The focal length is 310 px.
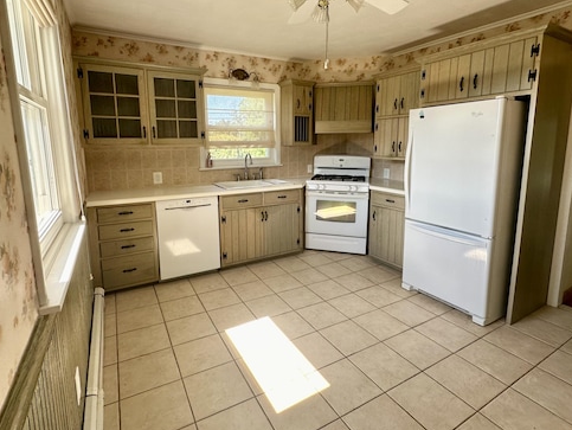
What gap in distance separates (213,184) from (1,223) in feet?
9.91

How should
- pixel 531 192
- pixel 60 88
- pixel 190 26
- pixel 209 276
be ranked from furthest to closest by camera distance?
pixel 209 276
pixel 190 26
pixel 531 192
pixel 60 88

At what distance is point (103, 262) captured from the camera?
2868 mm

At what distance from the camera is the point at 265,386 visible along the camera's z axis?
1.95 meters

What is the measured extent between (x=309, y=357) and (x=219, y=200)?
5.89 feet

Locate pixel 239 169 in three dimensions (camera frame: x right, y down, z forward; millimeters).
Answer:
(-603, -604, 3977)

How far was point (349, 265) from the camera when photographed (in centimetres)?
363

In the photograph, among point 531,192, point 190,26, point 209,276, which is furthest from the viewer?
point 209,276

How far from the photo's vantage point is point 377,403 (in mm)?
1829

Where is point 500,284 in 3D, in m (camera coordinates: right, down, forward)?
(1.70, 0.54, 2.52)

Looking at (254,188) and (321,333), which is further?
(254,188)

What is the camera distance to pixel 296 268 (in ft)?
11.7

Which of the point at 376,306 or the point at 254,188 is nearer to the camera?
the point at 376,306

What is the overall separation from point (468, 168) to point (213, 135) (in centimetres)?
274

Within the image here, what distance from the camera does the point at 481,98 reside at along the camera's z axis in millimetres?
2426

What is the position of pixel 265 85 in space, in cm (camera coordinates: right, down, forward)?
(-26, -170, 389)

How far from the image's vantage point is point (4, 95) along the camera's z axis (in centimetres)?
81

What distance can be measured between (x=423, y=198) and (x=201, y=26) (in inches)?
103

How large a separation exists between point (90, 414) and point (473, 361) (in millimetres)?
2268

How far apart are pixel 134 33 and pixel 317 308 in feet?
10.5

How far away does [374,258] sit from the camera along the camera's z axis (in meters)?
3.76

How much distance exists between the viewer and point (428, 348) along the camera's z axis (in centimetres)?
227
